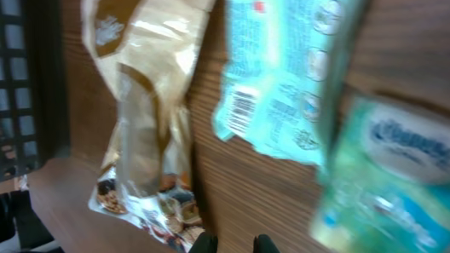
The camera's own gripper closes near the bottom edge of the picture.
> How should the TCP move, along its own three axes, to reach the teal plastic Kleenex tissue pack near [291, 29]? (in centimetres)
Right: 2.2 cm, up: 6.7 cm, forward: 6.7 cm.
